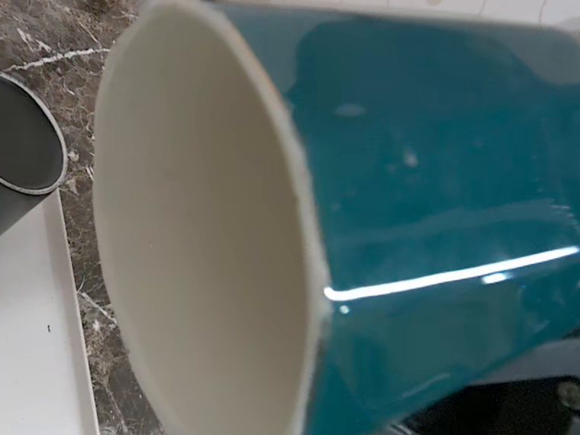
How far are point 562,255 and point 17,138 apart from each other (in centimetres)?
25.2

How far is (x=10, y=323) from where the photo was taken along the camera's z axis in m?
0.311

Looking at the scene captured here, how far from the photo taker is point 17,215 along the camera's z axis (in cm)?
26.4

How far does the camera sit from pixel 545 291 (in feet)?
0.323

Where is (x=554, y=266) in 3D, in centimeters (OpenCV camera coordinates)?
(3.8, 0.7, 9.8)

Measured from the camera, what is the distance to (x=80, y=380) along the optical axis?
0.347 m

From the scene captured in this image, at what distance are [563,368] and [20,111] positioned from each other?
0.262 meters

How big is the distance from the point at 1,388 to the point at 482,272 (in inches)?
11.74

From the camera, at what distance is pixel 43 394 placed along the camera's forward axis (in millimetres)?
312

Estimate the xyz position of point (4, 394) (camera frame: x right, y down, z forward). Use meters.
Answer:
(-0.174, 0.105, 0.286)

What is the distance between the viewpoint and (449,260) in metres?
0.081

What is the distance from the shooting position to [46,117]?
0.945 feet

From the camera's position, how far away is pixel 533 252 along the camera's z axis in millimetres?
94

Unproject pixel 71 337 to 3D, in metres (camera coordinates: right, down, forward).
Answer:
(-0.159, 0.085, 0.355)

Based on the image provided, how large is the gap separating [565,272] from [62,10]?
59.4cm

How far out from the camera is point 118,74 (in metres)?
0.091
